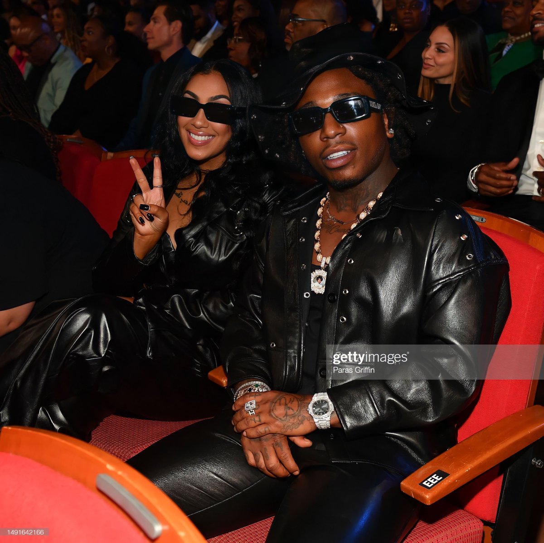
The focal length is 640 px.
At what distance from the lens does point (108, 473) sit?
0.85 metres

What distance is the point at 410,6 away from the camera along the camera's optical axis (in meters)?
4.33

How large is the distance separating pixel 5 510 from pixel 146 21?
6.42 metres

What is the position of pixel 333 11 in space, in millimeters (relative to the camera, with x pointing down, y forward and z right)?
(-1554, 3855, 370)

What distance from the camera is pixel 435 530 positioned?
5.08 ft

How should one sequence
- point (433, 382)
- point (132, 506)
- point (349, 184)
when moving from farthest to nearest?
point (349, 184), point (433, 382), point (132, 506)

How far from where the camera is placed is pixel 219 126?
2.27 meters

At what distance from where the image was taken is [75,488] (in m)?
0.88

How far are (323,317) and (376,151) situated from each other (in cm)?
47

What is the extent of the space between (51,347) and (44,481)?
3.09 feet

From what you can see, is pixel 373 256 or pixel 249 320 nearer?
pixel 373 256

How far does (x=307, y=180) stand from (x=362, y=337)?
0.88 metres

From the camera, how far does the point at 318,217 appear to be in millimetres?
1864

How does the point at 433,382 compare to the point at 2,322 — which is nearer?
the point at 433,382

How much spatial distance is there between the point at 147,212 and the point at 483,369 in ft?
3.85

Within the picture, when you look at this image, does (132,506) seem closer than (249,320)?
Yes

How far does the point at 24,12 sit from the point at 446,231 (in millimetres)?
6597

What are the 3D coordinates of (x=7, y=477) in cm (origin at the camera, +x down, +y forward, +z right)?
(30, 94, -39)

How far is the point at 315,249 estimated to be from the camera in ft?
5.87

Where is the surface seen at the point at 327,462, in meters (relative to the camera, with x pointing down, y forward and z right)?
(0.44, 1.49, 0.13)

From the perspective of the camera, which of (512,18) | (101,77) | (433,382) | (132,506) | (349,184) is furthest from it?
(101,77)

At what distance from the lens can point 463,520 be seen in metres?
1.60

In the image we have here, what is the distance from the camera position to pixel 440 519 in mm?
1593
